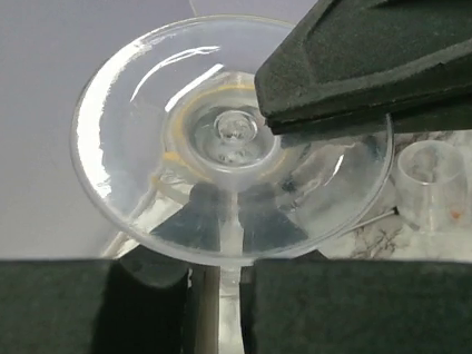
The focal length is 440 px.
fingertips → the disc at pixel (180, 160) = 5.7 cm.
